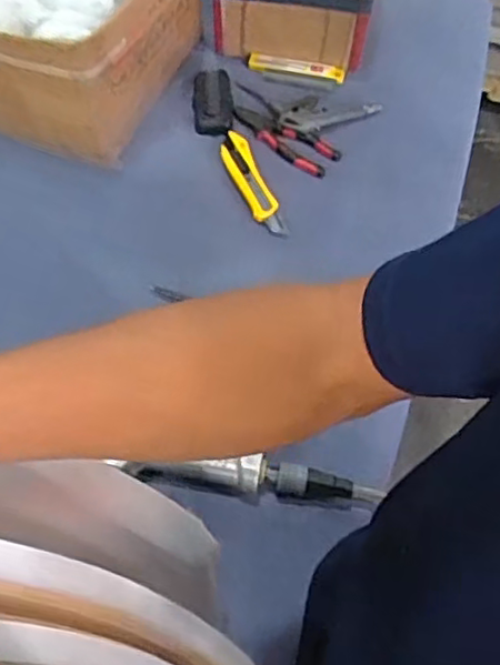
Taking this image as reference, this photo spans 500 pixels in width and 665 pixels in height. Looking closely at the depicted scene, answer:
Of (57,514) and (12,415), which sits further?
(57,514)

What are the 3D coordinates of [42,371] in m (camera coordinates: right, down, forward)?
(-0.092, 0.017, 0.314)

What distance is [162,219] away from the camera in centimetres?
84.0

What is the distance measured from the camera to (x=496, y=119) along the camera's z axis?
187.8cm

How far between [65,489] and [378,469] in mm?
373

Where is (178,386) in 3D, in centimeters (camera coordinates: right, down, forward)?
(-3.3, 2.5, 32.7)

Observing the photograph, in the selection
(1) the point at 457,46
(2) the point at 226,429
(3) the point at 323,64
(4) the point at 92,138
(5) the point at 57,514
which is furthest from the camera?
(1) the point at 457,46

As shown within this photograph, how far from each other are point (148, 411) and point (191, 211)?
1.817 ft

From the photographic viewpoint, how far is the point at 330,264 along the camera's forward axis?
2.811 feet

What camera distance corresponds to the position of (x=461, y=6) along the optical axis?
5.091 ft

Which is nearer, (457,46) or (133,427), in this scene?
(133,427)

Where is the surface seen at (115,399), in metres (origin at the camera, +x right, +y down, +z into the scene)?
(-0.061, 0.030, 0.321)

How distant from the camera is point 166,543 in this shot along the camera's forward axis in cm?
47.2

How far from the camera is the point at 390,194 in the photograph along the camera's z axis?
0.916 metres

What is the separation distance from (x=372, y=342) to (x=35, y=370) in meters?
0.157

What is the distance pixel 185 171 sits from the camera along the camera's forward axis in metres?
0.889

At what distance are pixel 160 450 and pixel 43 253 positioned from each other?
52.2cm

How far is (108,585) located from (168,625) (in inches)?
2.66

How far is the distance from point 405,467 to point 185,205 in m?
0.395

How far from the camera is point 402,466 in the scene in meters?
0.695

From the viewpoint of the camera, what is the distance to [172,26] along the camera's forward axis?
2.804 feet

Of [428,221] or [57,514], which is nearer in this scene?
[57,514]

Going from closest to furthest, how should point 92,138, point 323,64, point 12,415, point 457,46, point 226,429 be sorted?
point 12,415, point 226,429, point 92,138, point 323,64, point 457,46
